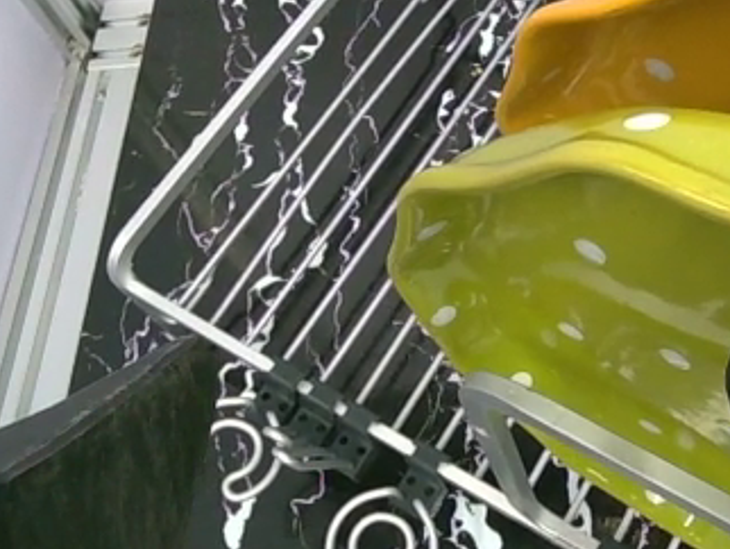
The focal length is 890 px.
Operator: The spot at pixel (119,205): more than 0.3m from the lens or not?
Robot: yes
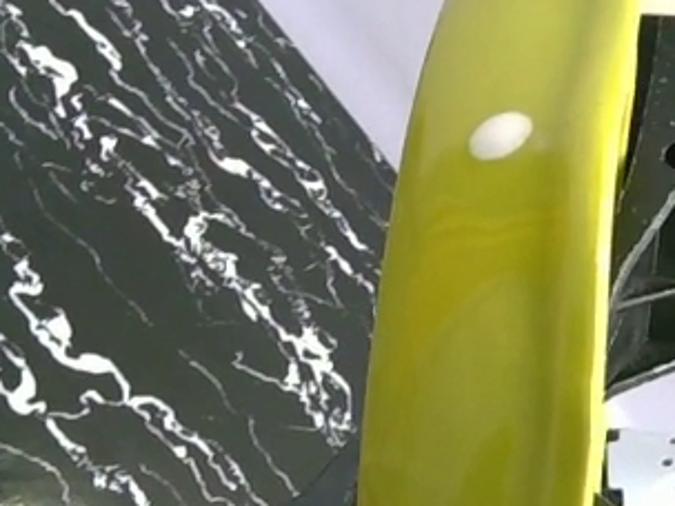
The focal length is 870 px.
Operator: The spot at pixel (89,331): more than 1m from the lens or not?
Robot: no
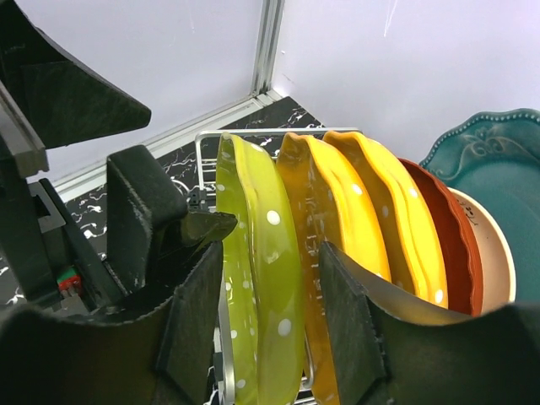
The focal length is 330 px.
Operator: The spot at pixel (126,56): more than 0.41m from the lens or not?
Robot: yes
